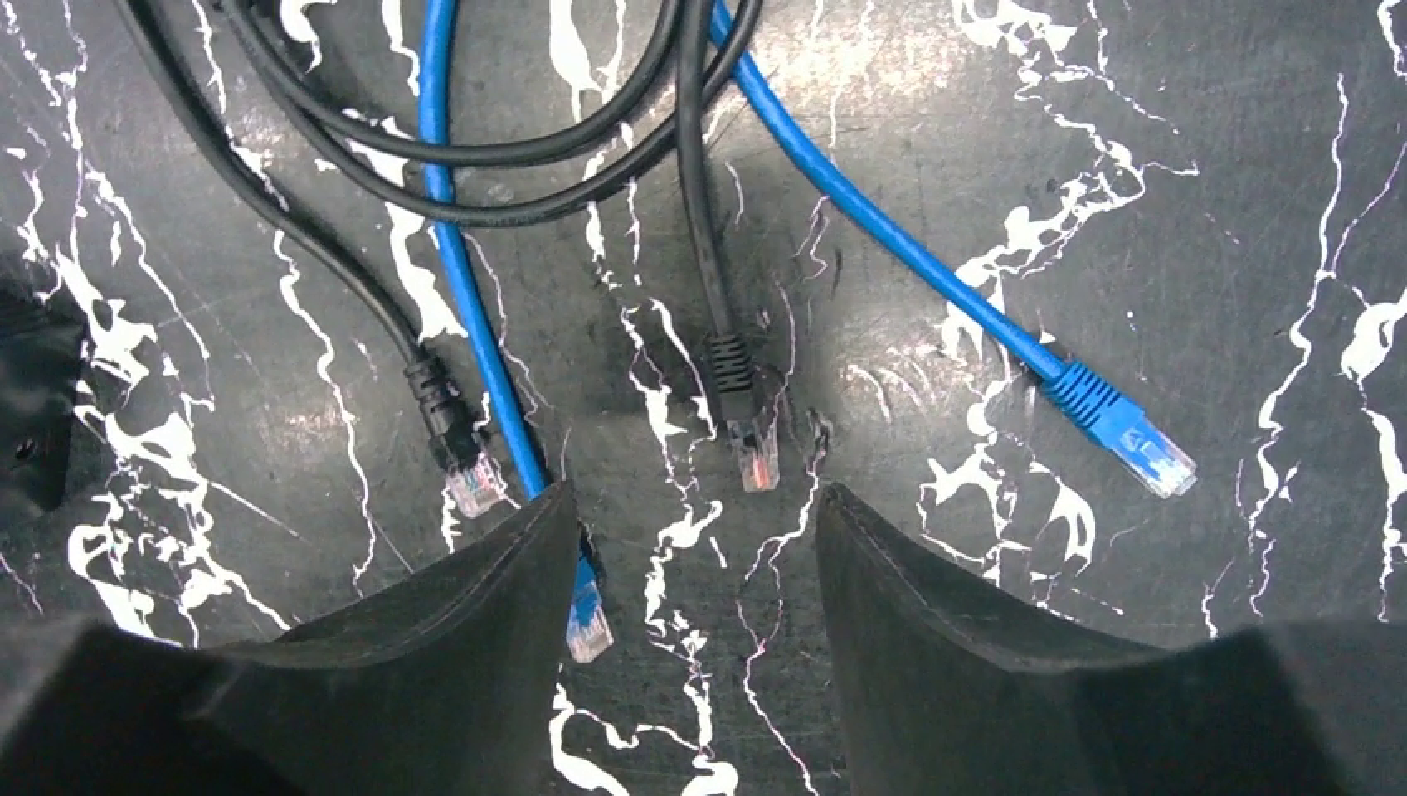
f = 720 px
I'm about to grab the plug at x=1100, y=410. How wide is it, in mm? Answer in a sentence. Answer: The real-world width of the plug at x=1100, y=410 is close to 13 mm.
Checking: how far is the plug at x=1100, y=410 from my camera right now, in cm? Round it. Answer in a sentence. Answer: Relative to the camera, the plug at x=1100, y=410 sits at a depth of 18 cm.
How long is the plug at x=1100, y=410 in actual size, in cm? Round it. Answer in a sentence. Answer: The actual length of the plug at x=1100, y=410 is close to 4 cm.
